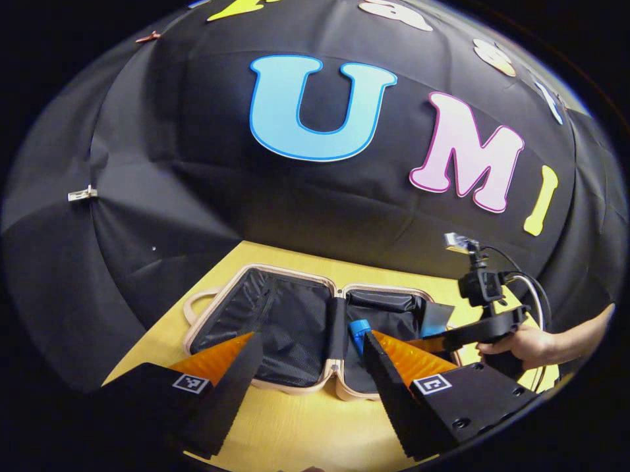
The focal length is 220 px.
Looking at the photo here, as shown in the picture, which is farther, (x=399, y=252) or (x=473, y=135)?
(x=399, y=252)

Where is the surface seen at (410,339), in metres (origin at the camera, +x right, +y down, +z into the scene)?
(0.212, 0.258, 0.379)

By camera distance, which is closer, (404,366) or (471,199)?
(404,366)

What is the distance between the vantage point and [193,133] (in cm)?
42.9

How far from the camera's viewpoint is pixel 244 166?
1.583 feet

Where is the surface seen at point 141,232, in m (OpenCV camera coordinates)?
(-0.526, -0.017, 0.481)

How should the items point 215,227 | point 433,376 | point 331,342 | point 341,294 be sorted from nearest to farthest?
point 433,376 → point 331,342 → point 341,294 → point 215,227

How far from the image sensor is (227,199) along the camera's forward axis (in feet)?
1.820

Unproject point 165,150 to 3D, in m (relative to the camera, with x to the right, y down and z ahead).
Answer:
(-0.435, -0.286, 0.451)

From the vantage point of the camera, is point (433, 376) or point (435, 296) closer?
point (433, 376)

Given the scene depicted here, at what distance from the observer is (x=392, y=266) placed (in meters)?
0.617

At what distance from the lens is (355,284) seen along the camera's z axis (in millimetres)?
480

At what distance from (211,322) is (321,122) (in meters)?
0.508

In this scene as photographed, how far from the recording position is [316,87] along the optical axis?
353 mm

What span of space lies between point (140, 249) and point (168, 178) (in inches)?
10.40

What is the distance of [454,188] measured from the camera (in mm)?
452

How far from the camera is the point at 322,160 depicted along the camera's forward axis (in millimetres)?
449

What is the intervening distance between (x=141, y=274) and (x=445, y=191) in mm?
928

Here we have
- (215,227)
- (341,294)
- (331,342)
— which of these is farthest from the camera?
(215,227)

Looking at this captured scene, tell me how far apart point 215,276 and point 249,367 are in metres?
0.477

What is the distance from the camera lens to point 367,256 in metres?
0.612

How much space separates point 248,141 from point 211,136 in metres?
0.106

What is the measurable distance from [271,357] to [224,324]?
11.3 centimetres
